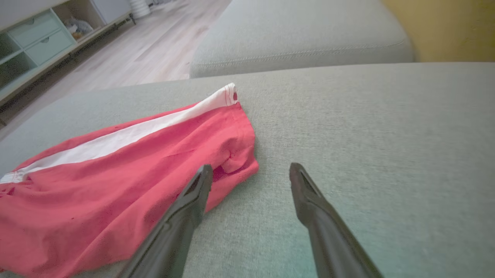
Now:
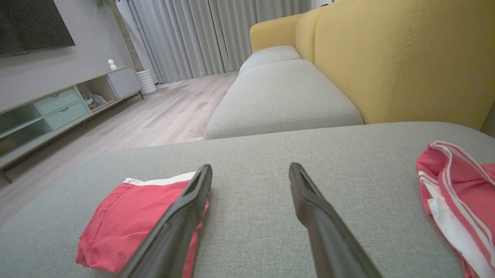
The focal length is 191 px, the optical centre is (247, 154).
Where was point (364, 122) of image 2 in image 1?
[416, 57]
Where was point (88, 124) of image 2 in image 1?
[77, 57]
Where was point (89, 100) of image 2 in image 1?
[73, 27]
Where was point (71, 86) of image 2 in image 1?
[47, 9]
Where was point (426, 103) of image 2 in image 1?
out of view
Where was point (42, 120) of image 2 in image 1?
[22, 54]
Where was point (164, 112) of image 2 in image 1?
[158, 41]
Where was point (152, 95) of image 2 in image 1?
[146, 20]
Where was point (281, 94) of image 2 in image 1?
[297, 9]
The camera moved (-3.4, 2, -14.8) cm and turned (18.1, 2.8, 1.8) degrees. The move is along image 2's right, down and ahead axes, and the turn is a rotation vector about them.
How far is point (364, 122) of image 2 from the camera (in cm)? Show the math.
Match in image 1: (416, 57)
Lens distortion: too large to triangulate
Depth: about 64.9 cm
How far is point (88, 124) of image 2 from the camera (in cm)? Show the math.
Match in image 1: (77, 57)
Lens distortion: too large to triangulate
Depth: about 232.9 cm
